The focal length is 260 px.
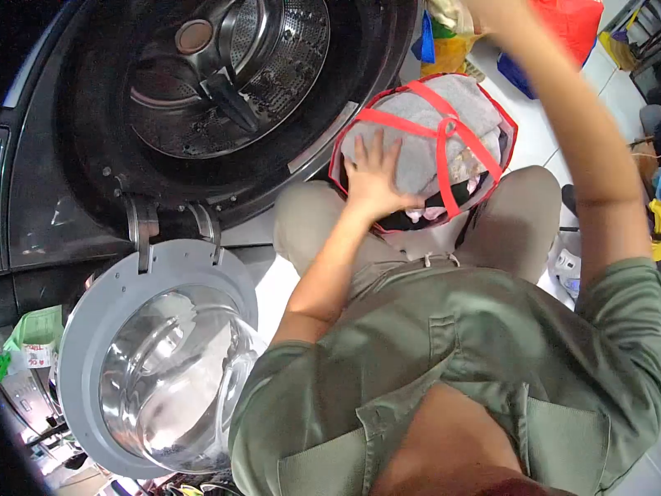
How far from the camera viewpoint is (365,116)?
0.427m

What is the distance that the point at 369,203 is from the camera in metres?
0.391

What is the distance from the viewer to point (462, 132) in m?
0.345

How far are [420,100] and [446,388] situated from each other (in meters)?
0.437

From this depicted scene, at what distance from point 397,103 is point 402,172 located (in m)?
0.144

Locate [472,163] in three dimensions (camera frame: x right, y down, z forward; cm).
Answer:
(26.6, -16.6, 41.3)

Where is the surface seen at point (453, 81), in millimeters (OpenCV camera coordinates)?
(226, -330, 373)

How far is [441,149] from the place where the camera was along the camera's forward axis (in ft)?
1.162

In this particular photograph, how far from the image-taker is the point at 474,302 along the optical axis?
0.225 m

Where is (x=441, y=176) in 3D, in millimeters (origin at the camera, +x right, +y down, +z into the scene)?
(183, -122, 385)

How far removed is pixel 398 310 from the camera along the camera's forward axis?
0.258 metres

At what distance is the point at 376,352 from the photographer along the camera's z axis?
0.217m

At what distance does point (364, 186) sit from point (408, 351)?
27.2cm

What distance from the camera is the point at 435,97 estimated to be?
361 millimetres

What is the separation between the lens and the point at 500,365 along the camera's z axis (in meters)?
0.160
